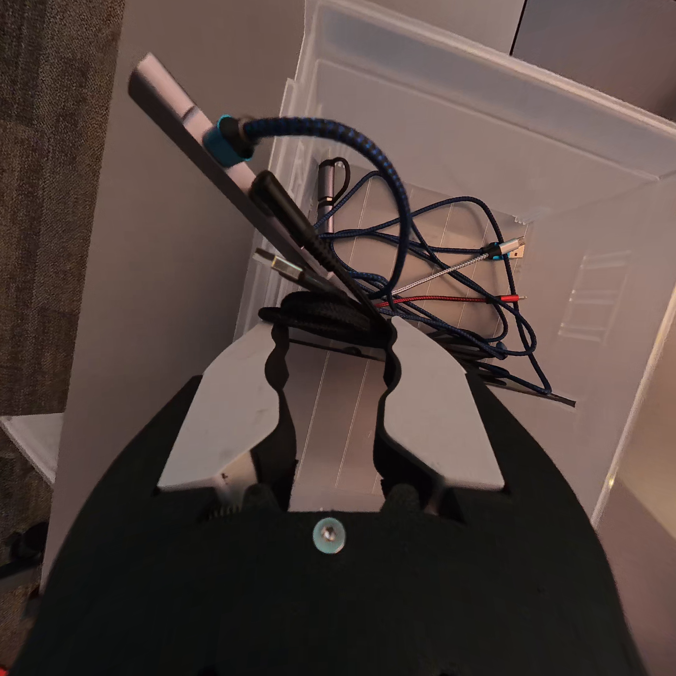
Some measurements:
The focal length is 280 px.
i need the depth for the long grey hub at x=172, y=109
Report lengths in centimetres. 7.0 cm
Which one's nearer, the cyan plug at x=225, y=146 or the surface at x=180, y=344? The cyan plug at x=225, y=146
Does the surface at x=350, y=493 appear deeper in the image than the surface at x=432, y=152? Yes
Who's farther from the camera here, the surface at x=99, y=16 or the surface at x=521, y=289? The surface at x=99, y=16
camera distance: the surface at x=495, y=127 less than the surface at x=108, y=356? Yes
